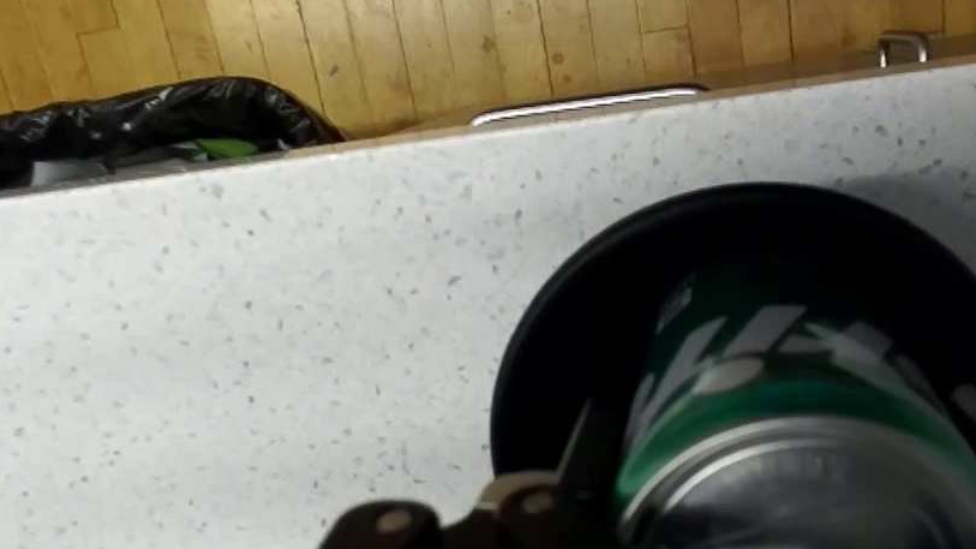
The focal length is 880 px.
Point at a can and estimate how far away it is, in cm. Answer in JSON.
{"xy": [822, 494], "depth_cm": 13.0}
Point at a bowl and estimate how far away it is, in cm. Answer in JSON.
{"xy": [564, 330], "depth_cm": 21.5}
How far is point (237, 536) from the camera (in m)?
0.294
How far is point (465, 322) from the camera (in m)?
0.262
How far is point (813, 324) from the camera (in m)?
0.157
